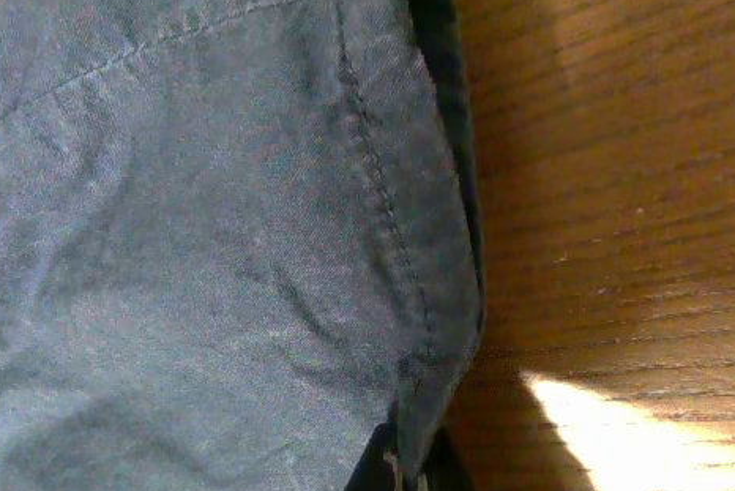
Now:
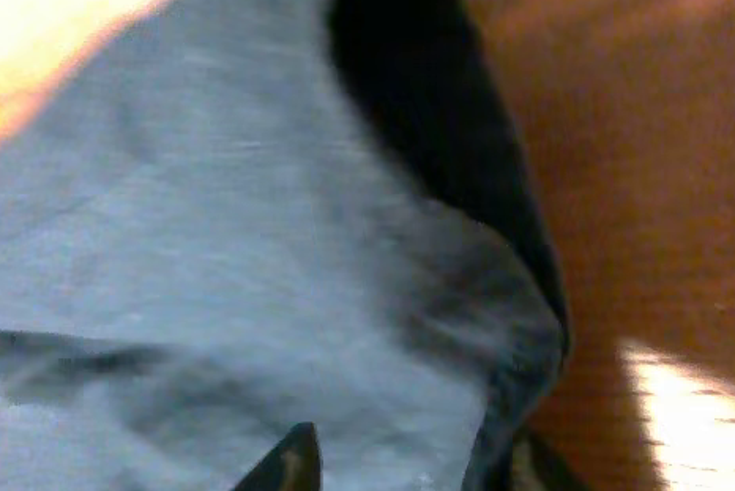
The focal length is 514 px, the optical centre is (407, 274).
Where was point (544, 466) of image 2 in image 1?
on the gripper
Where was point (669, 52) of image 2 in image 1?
out of view
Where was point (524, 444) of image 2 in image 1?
on the gripper
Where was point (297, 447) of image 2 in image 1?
on the gripper
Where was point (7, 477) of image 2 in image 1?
out of view
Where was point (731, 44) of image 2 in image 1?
out of view
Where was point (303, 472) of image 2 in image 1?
on the gripper
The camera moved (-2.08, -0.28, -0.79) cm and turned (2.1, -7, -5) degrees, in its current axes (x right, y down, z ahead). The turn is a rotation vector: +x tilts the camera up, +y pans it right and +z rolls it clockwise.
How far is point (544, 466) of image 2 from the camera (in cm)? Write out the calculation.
Match in image 1: it moves with the camera, so can't triangulate
Estimated depth ≈ 7.7 cm
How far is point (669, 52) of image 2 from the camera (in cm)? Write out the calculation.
Match in image 1: out of view, so can't triangulate
Estimated depth ≈ 9.7 cm
